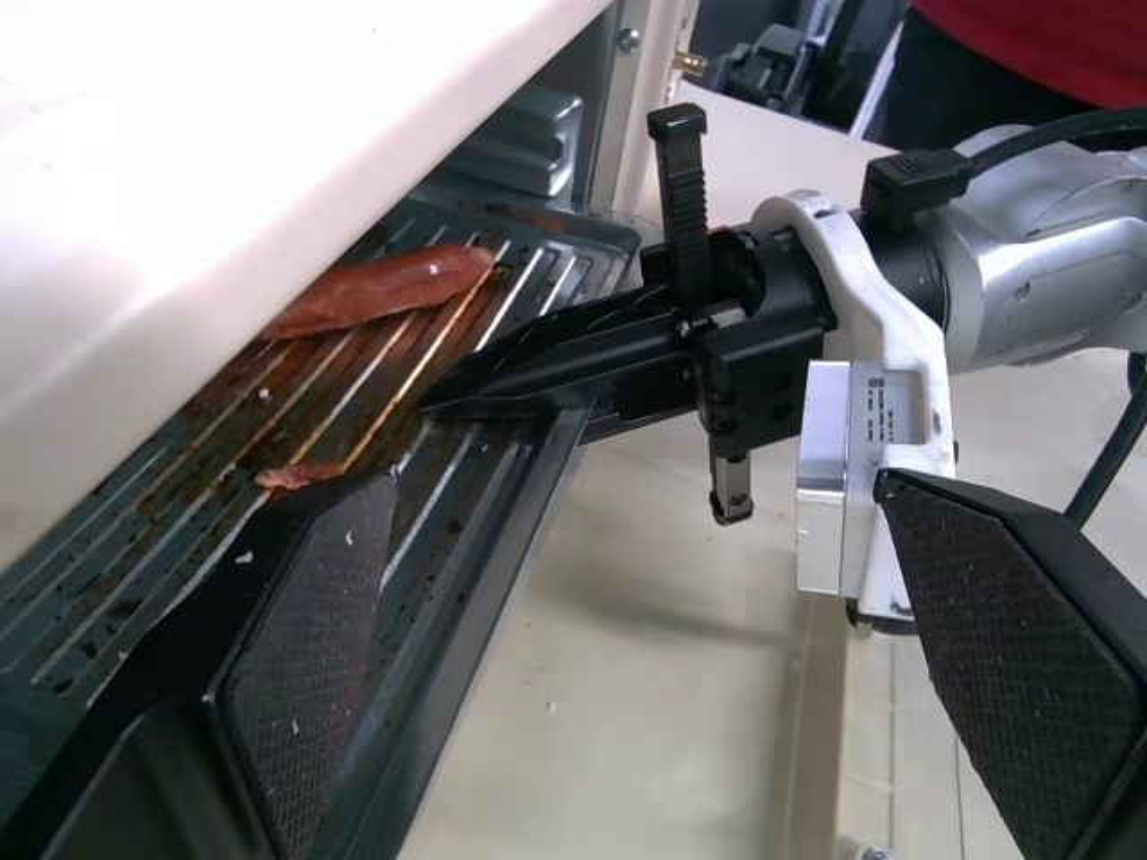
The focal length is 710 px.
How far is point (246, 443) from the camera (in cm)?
19.0
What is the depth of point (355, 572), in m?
0.085
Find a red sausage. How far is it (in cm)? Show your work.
Location: (348, 296)
Edge pixels: (368, 264), (380, 316)
Size in the image = sqrt((380 - 368)^2 + (316 - 264)^2) = 53 px
Physical size ≈ 1.7 cm
Distance = focal length * physical size / size in the image = 710 * 1.7 / 53 = 22.8 cm
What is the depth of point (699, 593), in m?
0.260
